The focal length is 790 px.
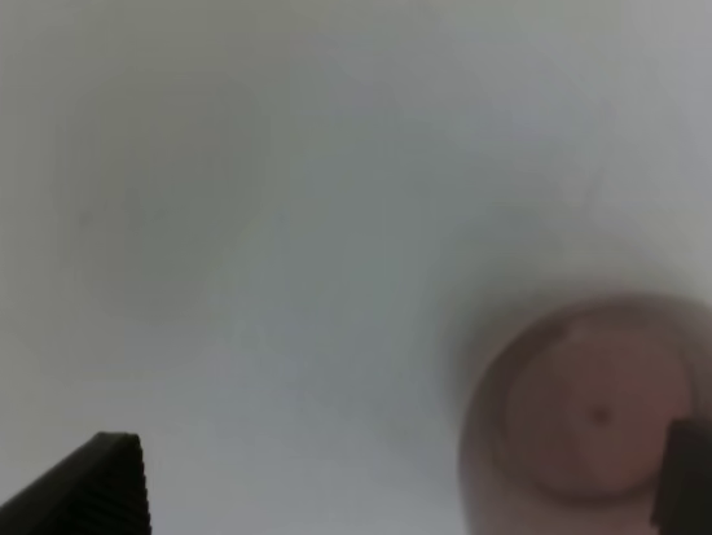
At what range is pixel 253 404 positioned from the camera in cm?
14.8

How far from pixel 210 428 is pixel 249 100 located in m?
0.062

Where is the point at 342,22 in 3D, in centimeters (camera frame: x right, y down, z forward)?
(-0.2, -3.9, 12.7)

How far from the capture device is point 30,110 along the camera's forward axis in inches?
5.17

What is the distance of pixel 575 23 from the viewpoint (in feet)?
0.425

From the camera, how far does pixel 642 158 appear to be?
13.4 centimetres

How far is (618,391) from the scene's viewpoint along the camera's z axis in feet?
0.501

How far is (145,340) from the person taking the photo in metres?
0.144

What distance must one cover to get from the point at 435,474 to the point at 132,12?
0.099m

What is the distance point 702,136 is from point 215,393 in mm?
97

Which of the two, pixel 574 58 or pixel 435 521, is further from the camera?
pixel 435 521

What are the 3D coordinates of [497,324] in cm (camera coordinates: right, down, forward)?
(2.6, 1.1, 14.7)

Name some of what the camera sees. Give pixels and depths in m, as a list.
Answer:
- smooth translucent round cup (592, 429): 0.155 m

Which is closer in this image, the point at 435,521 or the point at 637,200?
the point at 637,200

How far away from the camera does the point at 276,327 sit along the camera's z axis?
0.143 m

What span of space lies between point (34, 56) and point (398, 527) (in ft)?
0.354

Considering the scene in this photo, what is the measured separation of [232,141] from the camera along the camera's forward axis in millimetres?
133
